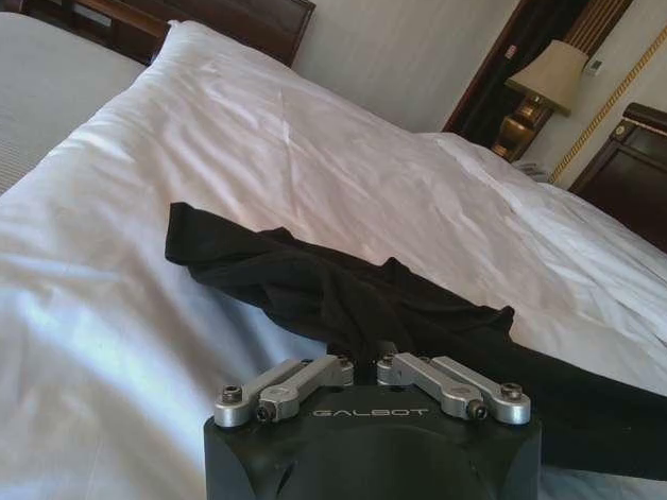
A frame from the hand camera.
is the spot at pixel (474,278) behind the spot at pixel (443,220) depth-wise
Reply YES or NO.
NO
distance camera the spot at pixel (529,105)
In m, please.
About 2.61 m from the camera.
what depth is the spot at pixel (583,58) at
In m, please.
Roughly 2.36 m from the viewpoint.
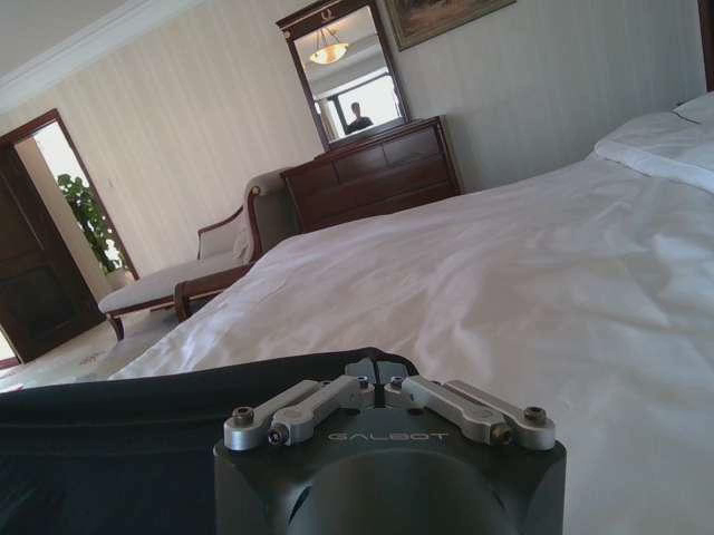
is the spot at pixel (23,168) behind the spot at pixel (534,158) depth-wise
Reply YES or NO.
YES
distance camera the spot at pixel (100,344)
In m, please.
About 3.78 m from the camera.
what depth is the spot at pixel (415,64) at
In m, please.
Roughly 3.07 m from the viewpoint.
